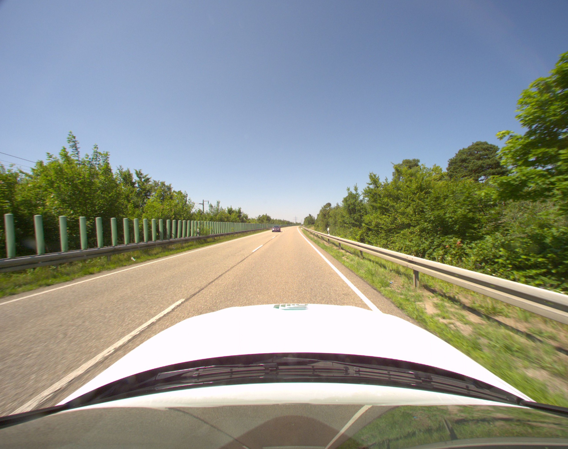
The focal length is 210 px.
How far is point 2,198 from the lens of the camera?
315 inches

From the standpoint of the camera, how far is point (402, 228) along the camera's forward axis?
13.7 m

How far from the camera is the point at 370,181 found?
624 inches

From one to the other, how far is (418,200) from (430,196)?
1.53 meters

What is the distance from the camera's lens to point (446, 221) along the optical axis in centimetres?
881

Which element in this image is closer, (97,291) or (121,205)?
(97,291)

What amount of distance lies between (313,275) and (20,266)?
8.06 meters

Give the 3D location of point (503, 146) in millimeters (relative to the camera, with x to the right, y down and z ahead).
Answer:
(5351, -1878, 5292)

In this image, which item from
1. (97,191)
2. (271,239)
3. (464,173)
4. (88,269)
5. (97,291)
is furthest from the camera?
(271,239)

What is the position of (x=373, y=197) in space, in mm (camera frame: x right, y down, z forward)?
(6427, -1884, 16056)

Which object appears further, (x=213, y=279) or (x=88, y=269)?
(x=88, y=269)

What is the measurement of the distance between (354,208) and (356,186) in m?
2.21

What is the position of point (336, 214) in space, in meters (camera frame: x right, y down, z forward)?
(6.87, -1.18, 29.83)

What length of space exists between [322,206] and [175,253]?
39.4 meters

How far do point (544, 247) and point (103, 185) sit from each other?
1933 centimetres

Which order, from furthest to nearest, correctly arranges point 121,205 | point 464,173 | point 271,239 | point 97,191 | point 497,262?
point 271,239 > point 121,205 > point 97,191 > point 464,173 > point 497,262

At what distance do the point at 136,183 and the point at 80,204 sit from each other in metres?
12.1

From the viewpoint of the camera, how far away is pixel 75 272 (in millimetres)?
6805

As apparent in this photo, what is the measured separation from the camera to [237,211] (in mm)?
51715

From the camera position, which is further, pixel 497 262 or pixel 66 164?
pixel 66 164

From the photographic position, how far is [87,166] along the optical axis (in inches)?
465

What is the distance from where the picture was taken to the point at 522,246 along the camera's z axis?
20.0ft

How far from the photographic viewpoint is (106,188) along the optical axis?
12.4 meters
